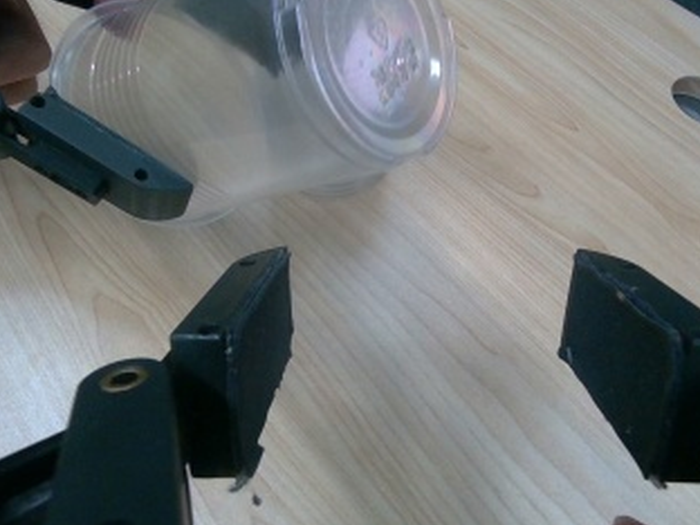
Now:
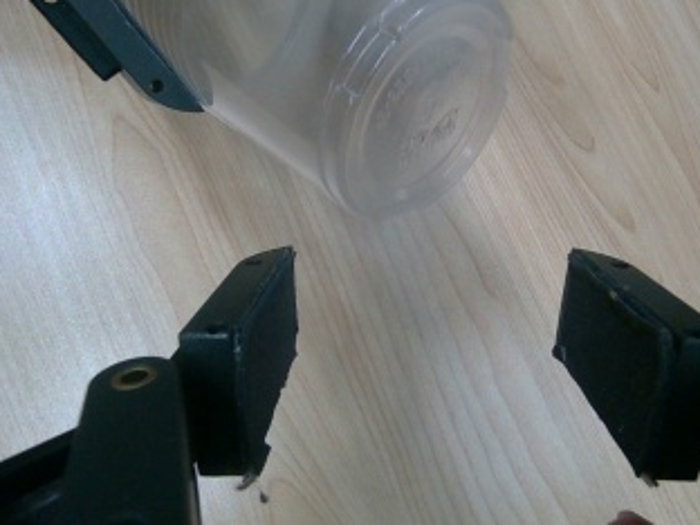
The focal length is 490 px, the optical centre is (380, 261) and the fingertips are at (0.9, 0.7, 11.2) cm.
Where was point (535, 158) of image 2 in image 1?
[488, 217]
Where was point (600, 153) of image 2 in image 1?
[547, 196]
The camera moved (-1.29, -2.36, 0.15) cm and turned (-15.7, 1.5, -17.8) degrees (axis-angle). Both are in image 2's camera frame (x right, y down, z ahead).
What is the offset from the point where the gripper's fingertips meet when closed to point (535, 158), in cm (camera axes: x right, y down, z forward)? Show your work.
Match in image 1: (488, 217)
Lens distortion: small
Without the rotation = (488, 217) rotated by (15.7, -1.5, 17.8) degrees = (510, 114)
Shift in y = 114 - 158 = -44 px
Pixels from centre = 114 - 261 = -147 px
Depth = (focal length * move down - pixels from centre * move ahead) / shift = (490 * (-2.36) - (-147) * 0.15) / (-44) = (-1156.4 - (-22.05)) / (-44) = -1134.35 / (-44) = 25.8 cm
Right of the camera = (x - centre x) * depth / focal length = (535 - 380) * 25.8 / 490 = 8.2 cm
Down from the camera = (y - centre y) * depth / focal length = (158 - 261) * 25.8 / 490 = -5.4 cm
Offset = (right, down, depth) - fingertips = (8.2, -5.4, 25.8) - (0.9, 0.7, 11.2) = (7.3, -6.1, 14.6) cm
Between the fingers? no
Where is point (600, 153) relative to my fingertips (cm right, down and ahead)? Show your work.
Match in image 1: (547, 196)
Lens distortion: small
Without the rotation = (547, 196) rotated by (15.7, -1.5, 17.8) degrees = (577, 112)
Shift in y = 112 - 153 = -41 px
Pixels from centre = 112 - 261 = -149 px
Depth = (focal length * move down - pixels from centre * move ahead) / shift = (490 * (-2.36) - (-149) * 0.15) / (-41) = (-1156.4 - (-22.35)) / (-41) = -1134.05 / (-41) = 27.7 cm
Right of the camera = (x - centre x) * depth / focal length = (600 - 380) * 27.7 / 490 = 12.4 cm
Down from the camera = (y - centre y) * depth / focal length = (153 - 261) * 27.7 / 490 = -6.1 cm
Offset = (right, down, depth) - fingertips = (12.4, -6.1, 27.7) - (0.9, 0.7, 11.2) = (11.5, -6.8, 16.5) cm
Between the fingers? no
